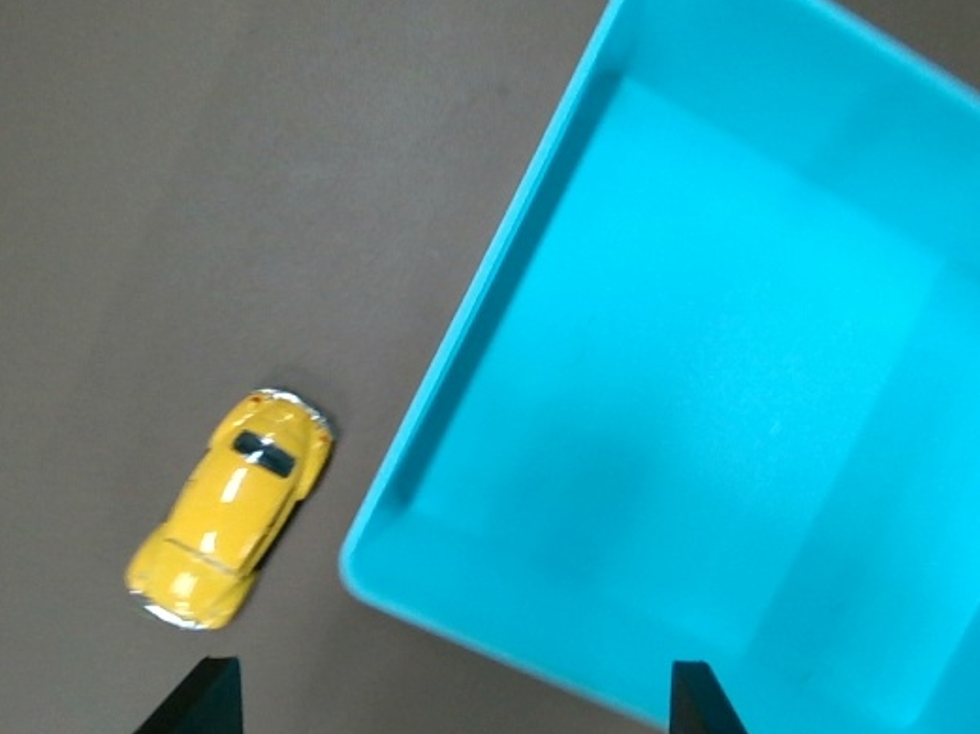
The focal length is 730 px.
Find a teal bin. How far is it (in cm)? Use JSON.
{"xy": [755, 414], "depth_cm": 34.5}
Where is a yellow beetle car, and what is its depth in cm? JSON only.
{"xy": [190, 574], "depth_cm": 29.6}
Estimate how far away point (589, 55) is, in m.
0.225
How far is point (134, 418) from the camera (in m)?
0.317
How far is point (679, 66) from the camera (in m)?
0.296
